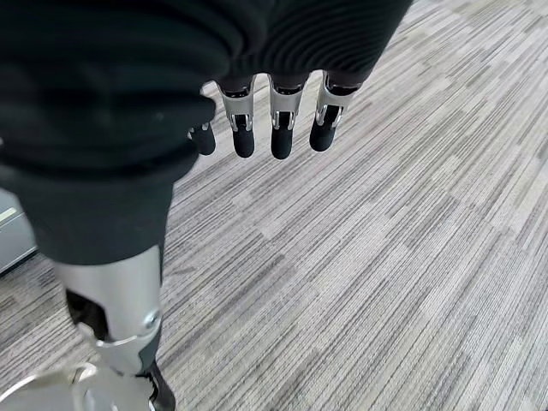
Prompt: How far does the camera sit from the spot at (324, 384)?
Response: roughly 47.6cm

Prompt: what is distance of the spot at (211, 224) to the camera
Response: roughly 58.0cm

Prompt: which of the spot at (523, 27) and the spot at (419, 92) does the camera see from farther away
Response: the spot at (523, 27)

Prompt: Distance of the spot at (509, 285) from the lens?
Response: roughly 56.6cm

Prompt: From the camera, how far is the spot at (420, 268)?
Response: roughly 57.4cm

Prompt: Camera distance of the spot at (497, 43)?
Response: roughly 93.3cm

